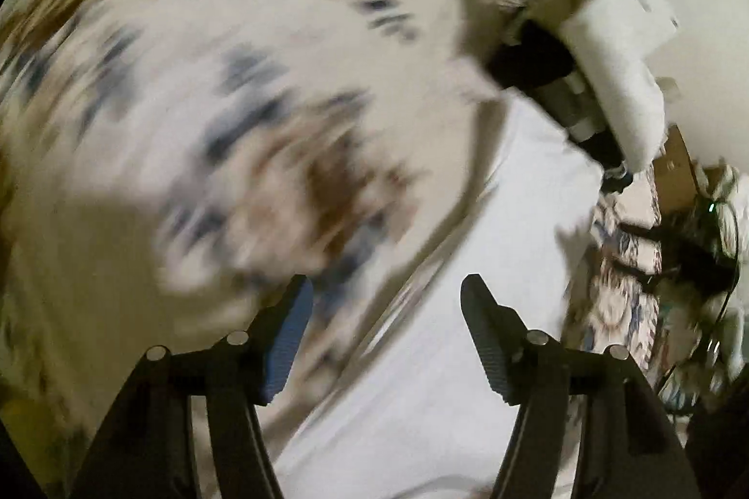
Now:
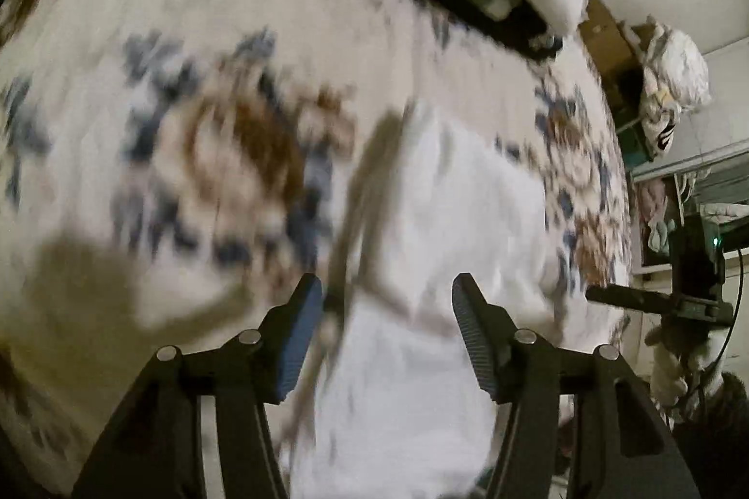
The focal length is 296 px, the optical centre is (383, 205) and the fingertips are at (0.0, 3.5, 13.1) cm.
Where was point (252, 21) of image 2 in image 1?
[352, 77]
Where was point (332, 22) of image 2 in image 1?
[424, 104]
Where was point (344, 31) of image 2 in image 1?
[433, 116]
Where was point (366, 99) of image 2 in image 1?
[432, 190]
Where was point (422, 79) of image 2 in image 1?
[490, 188]
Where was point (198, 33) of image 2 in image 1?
[301, 69]
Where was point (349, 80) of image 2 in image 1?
[423, 166]
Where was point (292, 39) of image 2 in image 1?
[383, 108]
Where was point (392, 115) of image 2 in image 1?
[453, 214]
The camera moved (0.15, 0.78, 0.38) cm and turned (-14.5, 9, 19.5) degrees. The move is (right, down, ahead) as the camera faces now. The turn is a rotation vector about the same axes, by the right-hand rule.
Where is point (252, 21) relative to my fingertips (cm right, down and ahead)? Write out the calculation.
Same point in image 1: (352, 77)
Lens distortion: too large to triangulate
Estimated depth ≈ 19.0 cm
Right of the camera ≈ -10.7 cm
Down from the camera ≈ -15.0 cm
Offset = (right, down, depth) - fingertips = (-10.7, -15.0, 19.0) - (0.0, 3.5, 13.1) = (-10.7, -18.5, 5.9) cm
Would closing now pinch that exact spot? no
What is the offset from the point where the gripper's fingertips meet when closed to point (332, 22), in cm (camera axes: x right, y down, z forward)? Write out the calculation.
Same point in image 1: (424, 104)
Lens distortion: too large to triangulate
Estimated depth ≈ 22.8 cm
Right of the camera ≈ -4.6 cm
Down from the camera ≈ -16.5 cm
Offset = (right, down, depth) - fingertips = (-4.6, -16.5, 22.8) - (0.0, 3.5, 13.1) = (-4.6, -20.0, 9.7) cm
Would closing now pinch that exact spot? no
